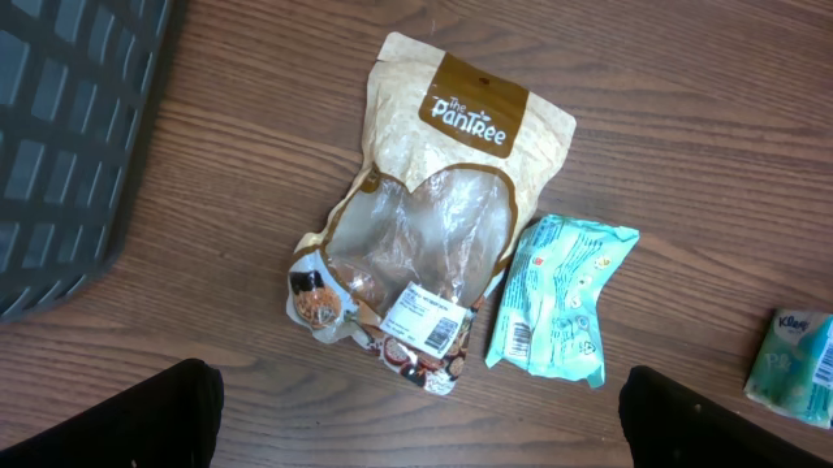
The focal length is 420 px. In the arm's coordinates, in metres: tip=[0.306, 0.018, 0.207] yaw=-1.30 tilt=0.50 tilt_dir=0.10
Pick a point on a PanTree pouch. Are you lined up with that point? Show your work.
PanTree pouch: at (395, 273)
Where the gripper would land: (389, 297)
Gap right in the picture ≈ 0.003 m
Gap up in the picture ≈ 0.016 m
Picture right, in the arm's axes = (cos(yaw), sin(yaw)) = (cos(-1.30), sin(-1.30)) = (0.267, -0.964)
Picture up, in the arm's axes = (-sin(yaw), cos(yaw)) = (0.964, 0.267)
Move = gap right × picture right + gap up × picture up = 0.003 × (0.267, -0.964) + 0.016 × (0.964, 0.267) = (0.016, 0.001) m
Target = tip + move = (0.306, 0.018) + (0.016, 0.001) = (0.322, 0.019) m
Distance to move = √(0.016² + 0.001²) = 0.016 m
Lined up (within 0.02 m)? 0.016 < 0.02, so yes
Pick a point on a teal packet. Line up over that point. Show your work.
Teal packet: at (574, 251)
Where the gripper would land: (389, 297)
Gap right in the picture ≈ 0.124 m
Gap up in the picture ≈ 0.032 m
Picture right, in the arm's axes = (cos(yaw), sin(yaw)) = (cos(-1.30), sin(-1.30)) = (0.267, -0.964)
Picture up, in the arm's axes = (-sin(yaw), cos(yaw)) = (0.964, 0.267)
Move = gap right × picture right + gap up × picture up = 0.124 × (0.267, -0.964) + 0.032 × (0.964, 0.267) = (0.064, -0.111) m
Target = tip + move = (0.306, 0.018) + (0.064, -0.111) = (0.370, -0.093) m
Distance to move = √(0.064² + (-0.111)²) = 0.128 m
Lined up before the move (within 0.02 m)? 0.128 ≥ 0.02, so no
